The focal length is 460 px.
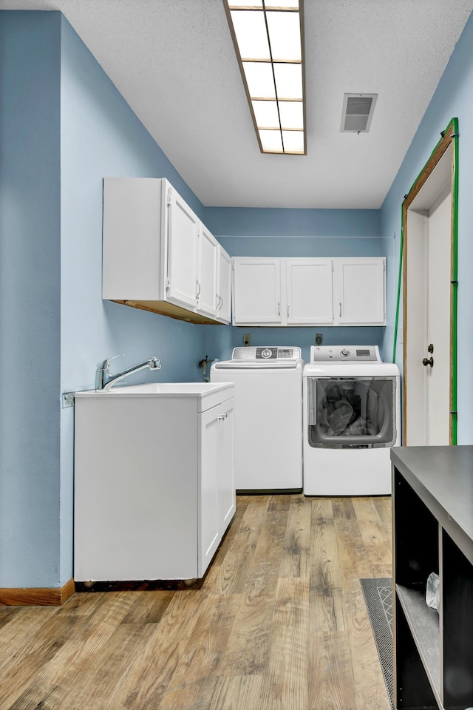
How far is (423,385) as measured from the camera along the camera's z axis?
3.18m

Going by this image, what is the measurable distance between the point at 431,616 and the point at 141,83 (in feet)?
8.46

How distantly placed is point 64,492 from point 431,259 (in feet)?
8.49

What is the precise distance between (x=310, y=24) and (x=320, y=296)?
232cm

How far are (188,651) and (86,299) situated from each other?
143 centimetres

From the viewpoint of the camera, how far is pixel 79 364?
2.01 meters

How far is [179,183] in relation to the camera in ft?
11.8

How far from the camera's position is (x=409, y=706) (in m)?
1.13

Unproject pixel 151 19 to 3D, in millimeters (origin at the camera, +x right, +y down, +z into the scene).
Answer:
(-356, -1410, 1953)

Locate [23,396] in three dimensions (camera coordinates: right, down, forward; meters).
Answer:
(-0.85, 0.17, 1.86)

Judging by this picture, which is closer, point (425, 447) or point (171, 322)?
point (425, 447)

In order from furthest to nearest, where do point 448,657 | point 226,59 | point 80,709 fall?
1. point 226,59
2. point 80,709
3. point 448,657

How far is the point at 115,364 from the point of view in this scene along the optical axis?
7.79 ft

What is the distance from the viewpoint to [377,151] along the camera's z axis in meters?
3.16

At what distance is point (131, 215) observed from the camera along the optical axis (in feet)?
7.34

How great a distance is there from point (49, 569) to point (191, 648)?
0.68m

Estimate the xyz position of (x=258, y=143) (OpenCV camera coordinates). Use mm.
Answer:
(140, -1357, 2986)

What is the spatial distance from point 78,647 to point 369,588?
1151mm

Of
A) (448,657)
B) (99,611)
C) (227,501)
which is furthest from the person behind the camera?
(227,501)

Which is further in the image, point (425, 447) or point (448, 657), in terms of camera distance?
point (425, 447)

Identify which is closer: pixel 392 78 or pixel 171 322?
pixel 392 78

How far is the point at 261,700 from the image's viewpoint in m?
1.29

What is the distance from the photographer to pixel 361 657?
1.47 metres
